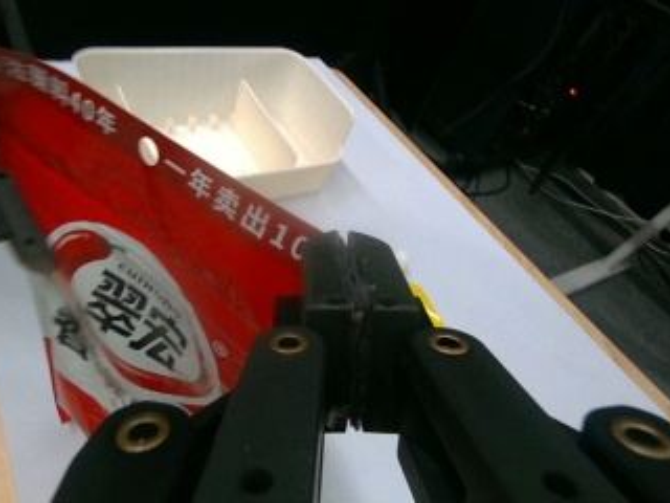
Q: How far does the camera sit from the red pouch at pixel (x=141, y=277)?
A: 15.5 cm
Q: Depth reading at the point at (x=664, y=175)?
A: 188.7 cm
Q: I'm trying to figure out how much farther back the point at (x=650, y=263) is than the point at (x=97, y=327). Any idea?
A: 168.4 cm
